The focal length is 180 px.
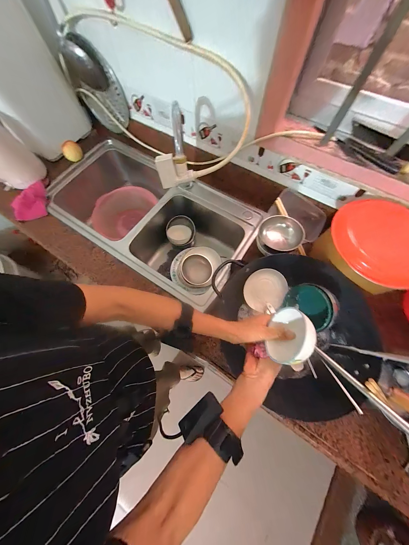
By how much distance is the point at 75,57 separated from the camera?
0.590 meters

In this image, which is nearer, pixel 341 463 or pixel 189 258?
pixel 341 463

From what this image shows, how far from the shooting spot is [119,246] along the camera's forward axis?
2.009ft

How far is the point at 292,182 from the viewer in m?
0.562

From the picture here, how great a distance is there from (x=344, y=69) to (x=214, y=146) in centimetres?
66.1

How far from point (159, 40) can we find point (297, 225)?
24.00 inches

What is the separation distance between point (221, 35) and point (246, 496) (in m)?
2.375

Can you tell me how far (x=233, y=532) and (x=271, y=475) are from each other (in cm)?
36.8

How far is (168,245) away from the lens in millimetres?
808

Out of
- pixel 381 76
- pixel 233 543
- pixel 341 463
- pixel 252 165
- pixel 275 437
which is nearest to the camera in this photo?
pixel 341 463

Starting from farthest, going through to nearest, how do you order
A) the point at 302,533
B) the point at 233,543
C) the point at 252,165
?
the point at 233,543 → the point at 302,533 → the point at 252,165

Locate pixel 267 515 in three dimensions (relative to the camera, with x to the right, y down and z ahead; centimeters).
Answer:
(37.7, 144.3, 107.1)

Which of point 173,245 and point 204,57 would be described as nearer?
point 204,57

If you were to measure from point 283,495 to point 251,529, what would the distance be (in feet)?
0.831

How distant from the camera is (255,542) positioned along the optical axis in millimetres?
998

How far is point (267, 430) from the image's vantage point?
4.849 feet

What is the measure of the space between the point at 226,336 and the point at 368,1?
1.130 meters

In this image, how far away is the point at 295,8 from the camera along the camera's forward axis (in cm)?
28.8

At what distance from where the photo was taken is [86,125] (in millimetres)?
849

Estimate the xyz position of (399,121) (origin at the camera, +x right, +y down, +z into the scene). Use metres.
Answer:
(0.469, -0.363, 0.434)

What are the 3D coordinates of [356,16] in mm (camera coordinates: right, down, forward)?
(517, -870, 611)

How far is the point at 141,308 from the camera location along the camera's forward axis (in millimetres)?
329

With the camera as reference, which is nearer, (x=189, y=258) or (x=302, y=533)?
(x=189, y=258)
